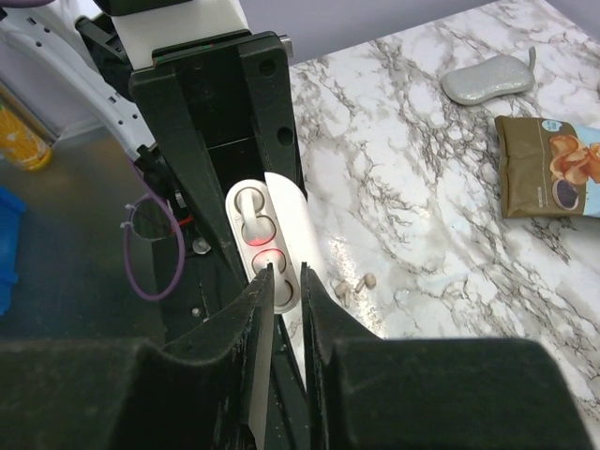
**How far into the scene is point (514, 154), counting from the camera?
[A] 276 millimeters
[B] 531 millimeters**
[B] 531 millimeters

**Based on this photo, what's the distance between point (374, 141) and point (514, 154)?
[A] 92 millimeters
[B] 210 millimeters
[C] 317 millimeters
[D] 139 millimeters**
[B] 210 millimeters

**Depth comparison between point (104, 63) and point (318, 233): which is farther?
[A] point (104, 63)
[B] point (318, 233)**
[B] point (318, 233)

**What distance is point (374, 141) from the camera at?
[A] 112 millimeters
[B] 198 millimeters
[C] 618 millimeters
[D] 350 millimeters**
[C] 618 millimeters

